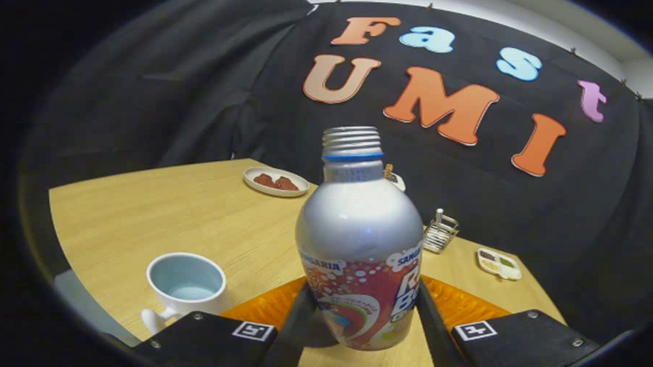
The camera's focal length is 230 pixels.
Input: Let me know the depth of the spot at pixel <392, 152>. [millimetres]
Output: I'd say 896 millimetres.
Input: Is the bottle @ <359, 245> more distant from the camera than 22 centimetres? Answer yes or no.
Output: no
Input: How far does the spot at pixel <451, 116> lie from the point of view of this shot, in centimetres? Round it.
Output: The camera is 77 centimetres from the spot at pixel <451, 116>.
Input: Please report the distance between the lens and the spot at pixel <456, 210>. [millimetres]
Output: I'd estimate 789 millimetres.
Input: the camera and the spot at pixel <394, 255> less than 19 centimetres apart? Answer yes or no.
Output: yes
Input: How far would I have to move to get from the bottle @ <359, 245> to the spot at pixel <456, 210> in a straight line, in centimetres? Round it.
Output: 85 centimetres or so.
